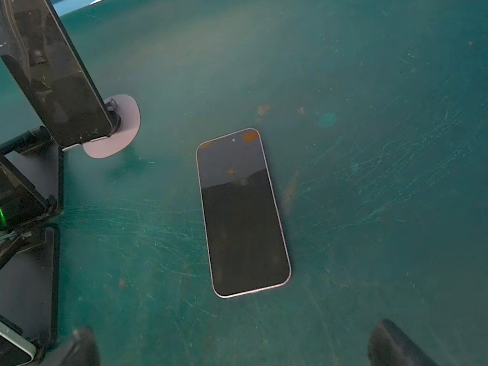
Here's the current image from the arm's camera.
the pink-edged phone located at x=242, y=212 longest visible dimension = 14.8 cm
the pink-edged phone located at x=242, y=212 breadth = 7.1 cm
